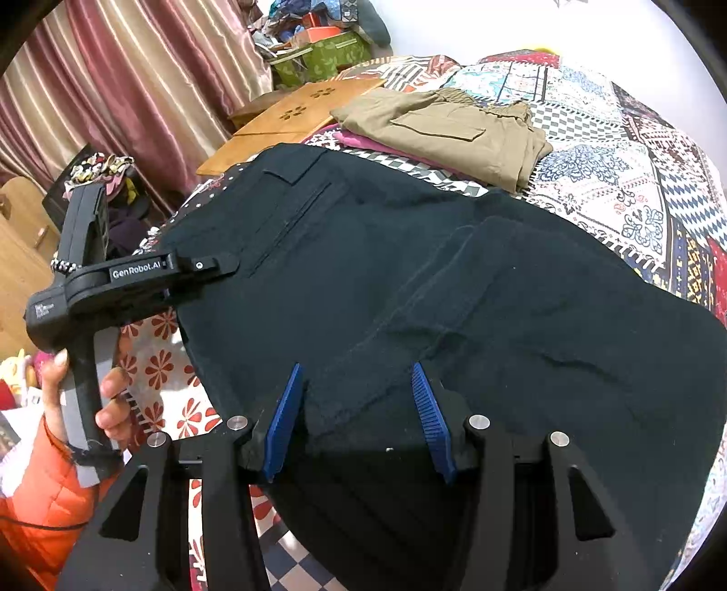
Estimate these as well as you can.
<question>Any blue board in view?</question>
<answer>no</answer>
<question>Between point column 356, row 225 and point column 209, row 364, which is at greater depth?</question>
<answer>point column 356, row 225</answer>
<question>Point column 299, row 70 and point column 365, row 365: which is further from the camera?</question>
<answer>point column 299, row 70</answer>
